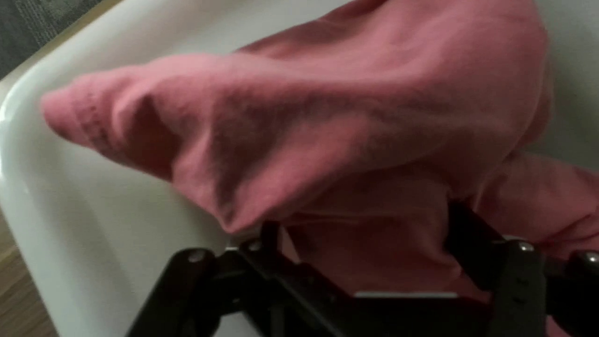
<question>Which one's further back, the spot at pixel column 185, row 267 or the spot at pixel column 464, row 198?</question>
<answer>spot at pixel column 464, row 198</answer>
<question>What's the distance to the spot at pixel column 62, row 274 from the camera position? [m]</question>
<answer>0.123</answer>
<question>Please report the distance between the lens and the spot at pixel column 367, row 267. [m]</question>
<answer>0.150</answer>
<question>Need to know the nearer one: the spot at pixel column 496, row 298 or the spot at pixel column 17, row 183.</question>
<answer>spot at pixel column 496, row 298</answer>
